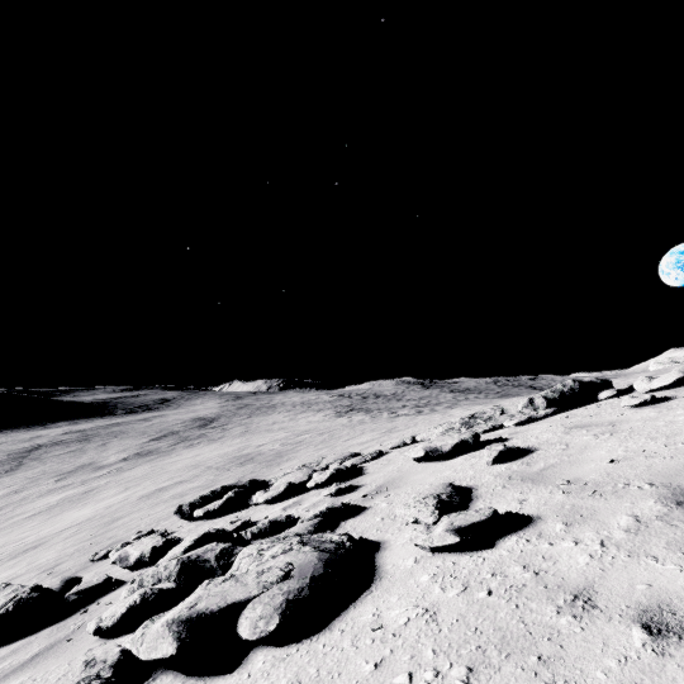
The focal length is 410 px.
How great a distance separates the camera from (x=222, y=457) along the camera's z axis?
79.5ft

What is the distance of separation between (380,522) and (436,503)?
0.84 m

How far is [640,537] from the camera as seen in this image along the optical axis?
2480 millimetres

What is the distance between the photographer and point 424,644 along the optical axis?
2.15m

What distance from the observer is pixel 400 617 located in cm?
249

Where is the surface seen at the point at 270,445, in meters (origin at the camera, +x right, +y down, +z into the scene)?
(-4.57, 6.80, 25.90)

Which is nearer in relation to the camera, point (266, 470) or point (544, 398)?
point (544, 398)

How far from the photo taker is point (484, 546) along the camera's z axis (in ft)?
10.1

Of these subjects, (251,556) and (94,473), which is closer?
(251,556)

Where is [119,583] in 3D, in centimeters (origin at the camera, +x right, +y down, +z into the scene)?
(-324, 356, 586)

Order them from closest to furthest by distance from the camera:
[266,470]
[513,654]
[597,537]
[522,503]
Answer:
1. [513,654]
2. [597,537]
3. [522,503]
4. [266,470]

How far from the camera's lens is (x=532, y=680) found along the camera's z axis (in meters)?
1.67

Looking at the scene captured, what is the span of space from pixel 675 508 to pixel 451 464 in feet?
12.5

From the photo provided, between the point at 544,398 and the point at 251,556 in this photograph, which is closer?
the point at 251,556

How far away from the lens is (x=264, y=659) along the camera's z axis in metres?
2.56

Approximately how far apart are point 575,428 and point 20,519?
23392 millimetres

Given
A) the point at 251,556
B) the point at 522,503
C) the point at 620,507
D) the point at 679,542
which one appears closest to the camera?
the point at 679,542

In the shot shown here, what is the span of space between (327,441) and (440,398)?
142 feet

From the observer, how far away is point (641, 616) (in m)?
1.83

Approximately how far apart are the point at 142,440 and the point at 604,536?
153 ft

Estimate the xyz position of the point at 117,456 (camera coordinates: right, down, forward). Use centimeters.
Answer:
(-1909, 998, 3442)

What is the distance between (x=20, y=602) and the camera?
522 centimetres

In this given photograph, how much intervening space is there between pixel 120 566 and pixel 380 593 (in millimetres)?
5355
